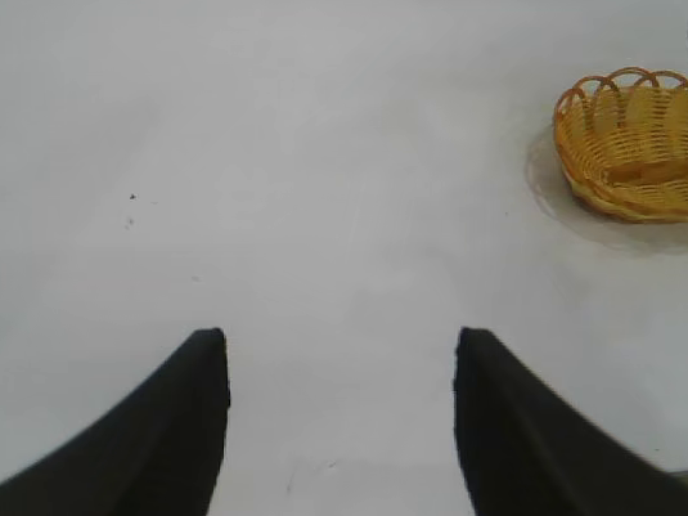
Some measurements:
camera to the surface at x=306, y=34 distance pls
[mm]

517 mm.

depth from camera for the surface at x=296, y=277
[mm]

396 mm.

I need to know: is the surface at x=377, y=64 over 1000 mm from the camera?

No.

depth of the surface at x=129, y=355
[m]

0.361 m.

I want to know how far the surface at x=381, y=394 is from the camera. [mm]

360 mm.

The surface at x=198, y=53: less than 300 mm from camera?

No.

